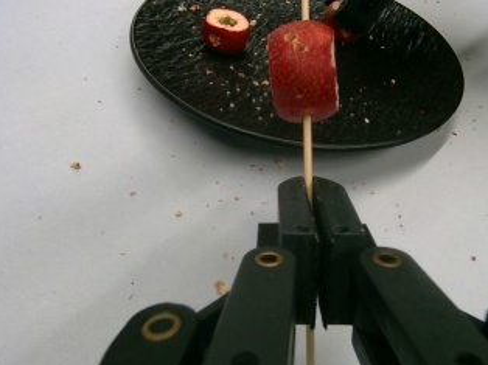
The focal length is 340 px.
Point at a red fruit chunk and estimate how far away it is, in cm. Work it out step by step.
Location: (299, 42)
Endpoints: (269, 73), (334, 68)
Size in the image = sqrt((334 - 269)^2 + (73 - 68)^2) = 65 px
Actual size: about 1.9 cm
Distance from the camera = focal length * actual size / size in the image = 340 * 1.9 / 65 = 9.9 cm
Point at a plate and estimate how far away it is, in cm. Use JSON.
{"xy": [400, 73], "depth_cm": 22.1}
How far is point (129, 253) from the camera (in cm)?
13.5
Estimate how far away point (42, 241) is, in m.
0.134
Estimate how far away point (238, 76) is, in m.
0.200
